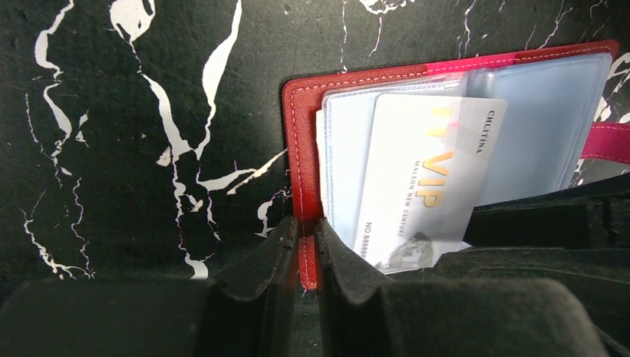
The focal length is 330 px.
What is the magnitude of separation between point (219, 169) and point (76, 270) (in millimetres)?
70

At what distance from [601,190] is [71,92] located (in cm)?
19.2

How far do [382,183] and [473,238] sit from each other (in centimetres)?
5.9

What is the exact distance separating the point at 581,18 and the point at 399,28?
0.089 m

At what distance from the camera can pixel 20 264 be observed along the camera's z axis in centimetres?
12.0

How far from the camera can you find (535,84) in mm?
144

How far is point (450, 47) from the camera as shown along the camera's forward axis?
0.436 ft

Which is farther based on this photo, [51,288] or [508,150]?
[508,150]

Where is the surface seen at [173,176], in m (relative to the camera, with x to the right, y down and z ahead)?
(-0.053, -0.001, 0.122)

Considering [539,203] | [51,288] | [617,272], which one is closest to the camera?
[51,288]

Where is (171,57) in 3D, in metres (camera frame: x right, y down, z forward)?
(-0.046, -0.038, 0.104)

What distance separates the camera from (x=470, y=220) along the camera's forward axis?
16.1cm

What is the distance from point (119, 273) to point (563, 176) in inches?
8.45

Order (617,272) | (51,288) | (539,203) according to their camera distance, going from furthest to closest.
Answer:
1. (539,203)
2. (617,272)
3. (51,288)

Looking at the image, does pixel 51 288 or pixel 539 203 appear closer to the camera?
pixel 51 288

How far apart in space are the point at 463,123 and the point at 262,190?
0.288 feet

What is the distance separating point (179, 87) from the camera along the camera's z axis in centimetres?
10.9

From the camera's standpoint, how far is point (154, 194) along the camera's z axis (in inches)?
4.86

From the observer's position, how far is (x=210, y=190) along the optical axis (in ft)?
0.425

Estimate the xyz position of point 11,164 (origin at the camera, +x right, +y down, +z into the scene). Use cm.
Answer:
(-9.8, -0.4, 10.4)

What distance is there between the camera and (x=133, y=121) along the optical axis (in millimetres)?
109

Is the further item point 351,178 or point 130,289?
point 351,178

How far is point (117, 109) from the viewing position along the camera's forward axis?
0.106 m
